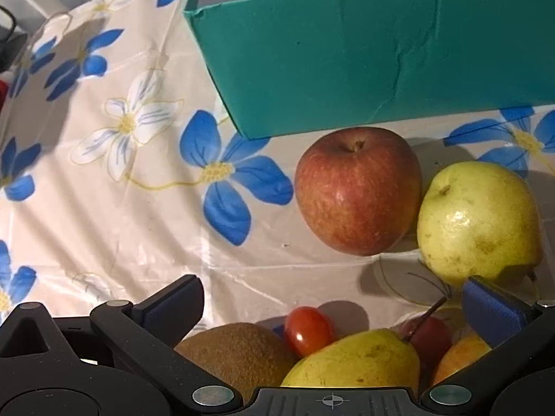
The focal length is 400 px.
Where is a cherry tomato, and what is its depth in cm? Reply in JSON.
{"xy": [309, 324], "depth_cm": 18.4}
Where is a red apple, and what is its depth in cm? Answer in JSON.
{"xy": [357, 190], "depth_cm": 17.6}
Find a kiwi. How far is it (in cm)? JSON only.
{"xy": [236, 351], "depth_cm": 16.7}
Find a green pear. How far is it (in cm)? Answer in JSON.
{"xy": [477, 226], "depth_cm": 16.5}
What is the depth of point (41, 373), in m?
0.055
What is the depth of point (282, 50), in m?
0.202
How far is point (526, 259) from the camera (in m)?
0.165
